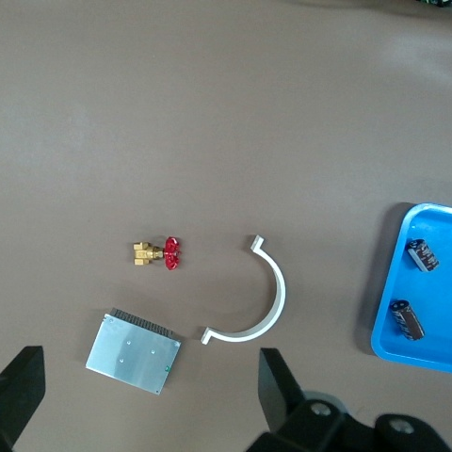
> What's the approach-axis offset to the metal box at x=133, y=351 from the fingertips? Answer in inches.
In the gripper's forward direction, the gap from the tips to the metal box measures 16.0 inches.
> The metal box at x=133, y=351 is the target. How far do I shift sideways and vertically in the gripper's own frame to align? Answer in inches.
The in-plane displacement from the gripper axis to the metal box at x=133, y=351 amounts to 2.2 inches left and 6.7 inches down.
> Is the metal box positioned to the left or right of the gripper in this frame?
From the hand's current position, the metal box is to the left.
